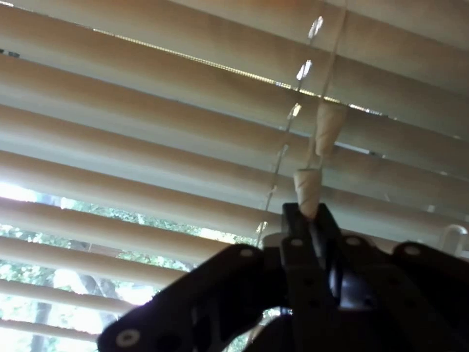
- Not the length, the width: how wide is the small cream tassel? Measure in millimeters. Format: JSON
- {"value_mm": 11}
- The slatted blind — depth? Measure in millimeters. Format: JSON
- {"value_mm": 174}
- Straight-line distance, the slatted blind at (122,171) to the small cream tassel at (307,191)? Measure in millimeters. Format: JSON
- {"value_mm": 88}
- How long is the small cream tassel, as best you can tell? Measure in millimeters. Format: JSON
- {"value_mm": 23}
